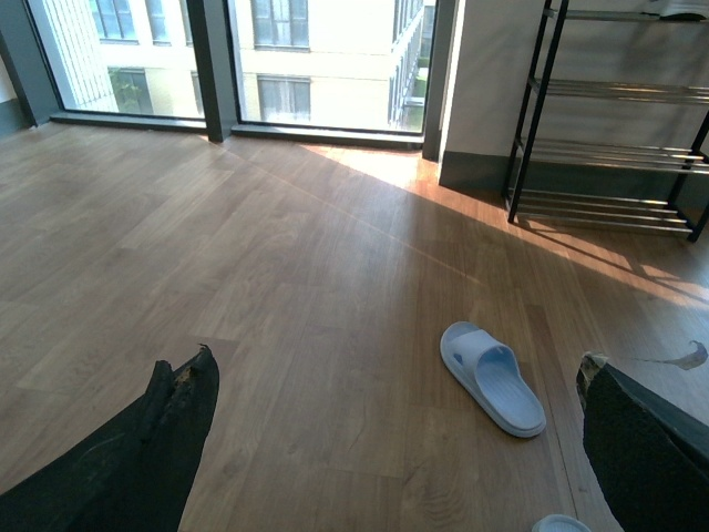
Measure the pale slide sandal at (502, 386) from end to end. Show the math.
True size ≈ 22.5 cm
Endpoints: (450, 326), (542, 431)
Size in pixels = √((542 − 450)² + (431 − 326)²) = 140 px
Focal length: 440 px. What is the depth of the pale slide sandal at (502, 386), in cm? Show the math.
Distance from the camera = focal length × true size / size in pixels = 440 × 22.5 / 140 = 70.7 cm
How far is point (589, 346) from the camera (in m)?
0.818
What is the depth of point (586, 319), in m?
0.882
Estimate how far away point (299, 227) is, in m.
1.162
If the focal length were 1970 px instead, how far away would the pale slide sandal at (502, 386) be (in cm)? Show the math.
Distance from the camera = focal length × true size / size in pixels = 1970 × 22.5 / 140 = 316.6 cm
